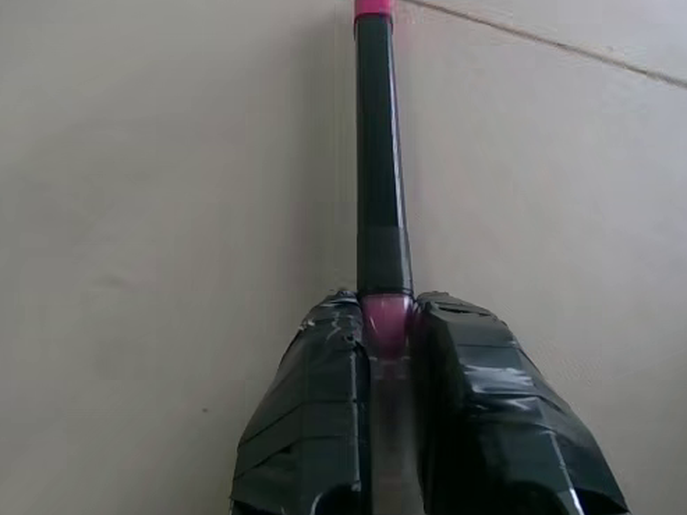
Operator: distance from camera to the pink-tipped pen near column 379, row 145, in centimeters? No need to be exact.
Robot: Close to 12 cm.
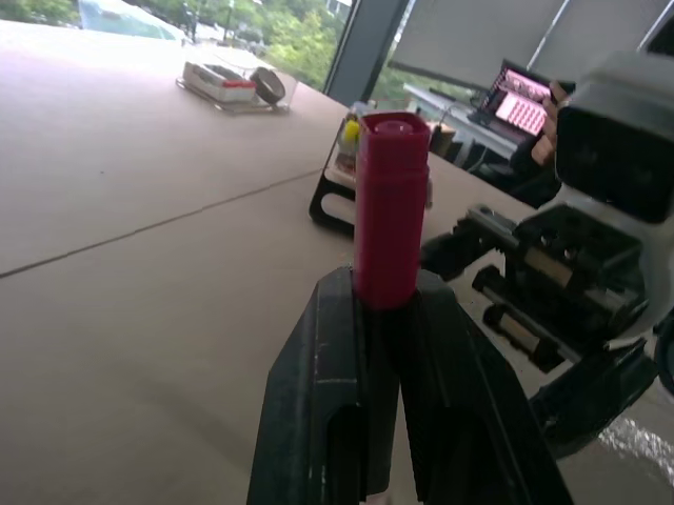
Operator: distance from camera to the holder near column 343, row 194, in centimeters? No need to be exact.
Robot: Close to 34 cm.
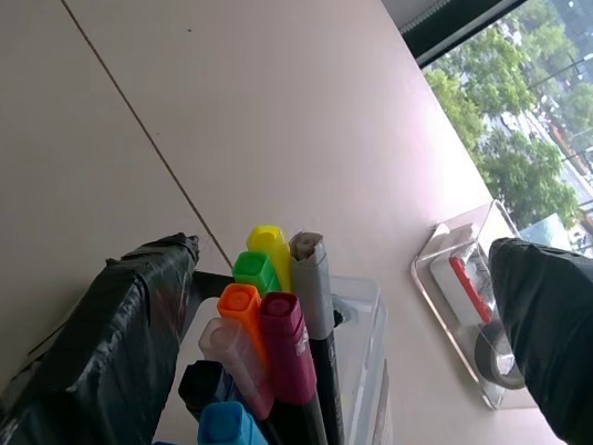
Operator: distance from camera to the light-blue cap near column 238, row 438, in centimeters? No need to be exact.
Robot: Close to 9 cm.
